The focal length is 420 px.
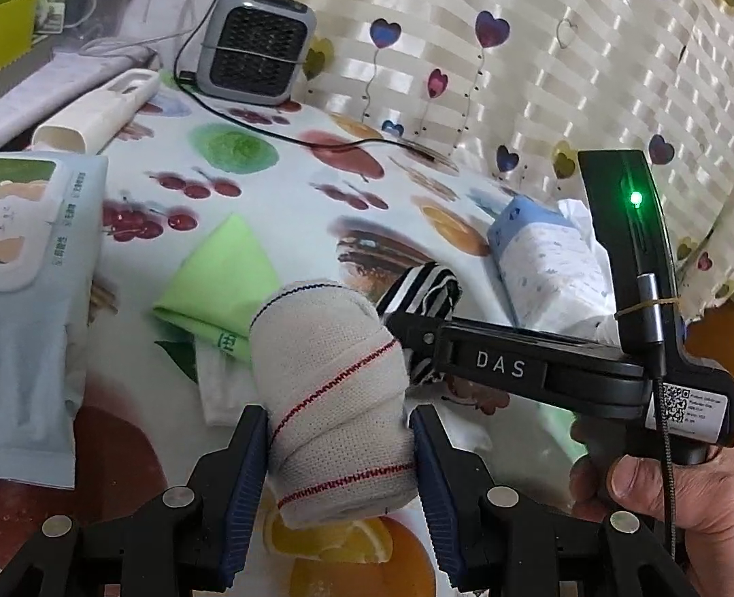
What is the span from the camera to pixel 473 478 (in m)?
0.085

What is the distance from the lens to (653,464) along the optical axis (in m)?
0.123

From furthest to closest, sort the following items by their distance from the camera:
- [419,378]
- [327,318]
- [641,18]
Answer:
1. [641,18]
2. [419,378]
3. [327,318]

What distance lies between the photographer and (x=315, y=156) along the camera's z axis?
39.6 centimetres

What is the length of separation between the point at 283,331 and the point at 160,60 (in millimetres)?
618

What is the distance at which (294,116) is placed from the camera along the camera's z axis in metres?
0.461

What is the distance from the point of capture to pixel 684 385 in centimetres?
11.2

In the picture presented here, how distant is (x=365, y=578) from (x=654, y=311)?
0.487 ft

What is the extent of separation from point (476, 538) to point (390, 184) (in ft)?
1.251

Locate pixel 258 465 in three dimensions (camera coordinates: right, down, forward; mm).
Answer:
(-27, 43, 99)

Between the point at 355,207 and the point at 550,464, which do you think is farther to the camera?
the point at 355,207

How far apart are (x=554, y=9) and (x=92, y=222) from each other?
70.5cm

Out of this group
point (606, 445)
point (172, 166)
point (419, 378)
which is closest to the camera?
point (606, 445)

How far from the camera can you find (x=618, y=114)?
0.622m

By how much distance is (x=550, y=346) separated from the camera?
137mm

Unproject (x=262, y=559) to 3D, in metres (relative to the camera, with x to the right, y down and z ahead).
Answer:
(-0.038, 0.098, 0.133)

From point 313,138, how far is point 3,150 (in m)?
0.320

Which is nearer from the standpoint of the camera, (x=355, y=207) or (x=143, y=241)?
(x=143, y=241)

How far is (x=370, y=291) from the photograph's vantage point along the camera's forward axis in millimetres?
274

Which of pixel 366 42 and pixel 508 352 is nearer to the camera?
pixel 508 352

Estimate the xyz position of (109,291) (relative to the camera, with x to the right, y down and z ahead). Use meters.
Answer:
(-0.132, -0.005, 0.186)

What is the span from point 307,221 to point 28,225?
206 millimetres

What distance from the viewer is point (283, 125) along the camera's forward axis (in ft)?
1.403
